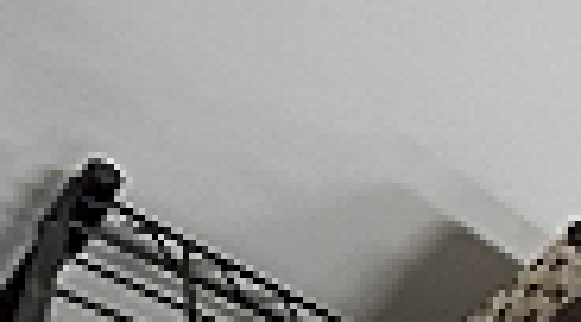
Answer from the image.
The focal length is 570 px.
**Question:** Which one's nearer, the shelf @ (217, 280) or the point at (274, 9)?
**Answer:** It's the point at (274, 9).

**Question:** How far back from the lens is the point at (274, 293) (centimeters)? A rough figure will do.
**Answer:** Depth: 49 cm.

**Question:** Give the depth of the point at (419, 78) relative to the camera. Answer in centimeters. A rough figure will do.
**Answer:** That's 44 cm.

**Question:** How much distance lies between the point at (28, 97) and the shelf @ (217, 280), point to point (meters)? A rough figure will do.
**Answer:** They're about 0.21 m apart.

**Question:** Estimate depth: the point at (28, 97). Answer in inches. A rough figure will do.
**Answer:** Around 15 in.

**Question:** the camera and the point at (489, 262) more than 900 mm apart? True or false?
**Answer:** False

